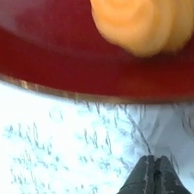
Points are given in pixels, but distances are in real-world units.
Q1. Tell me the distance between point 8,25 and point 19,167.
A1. 6.6 cm

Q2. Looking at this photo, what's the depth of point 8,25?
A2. 15.9 cm

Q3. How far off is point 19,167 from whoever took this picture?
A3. 18.1 cm

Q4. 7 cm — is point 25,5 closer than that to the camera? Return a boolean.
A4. false

